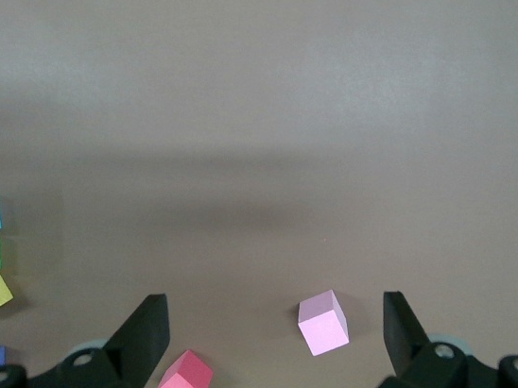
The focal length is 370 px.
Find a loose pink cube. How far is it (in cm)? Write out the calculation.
Position in the image: (321, 321)
Edges: (312, 298), (333, 349)
Apparent size = √((333 - 312)² + (349 - 298)²) = 55 px
Physical size ≈ 8.2 cm
Distance = focal length · physical size / apparent size = 370 · 8.2 / 55 = 55.2 cm
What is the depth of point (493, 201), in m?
0.579
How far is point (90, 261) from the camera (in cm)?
61.4
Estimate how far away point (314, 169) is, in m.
0.581
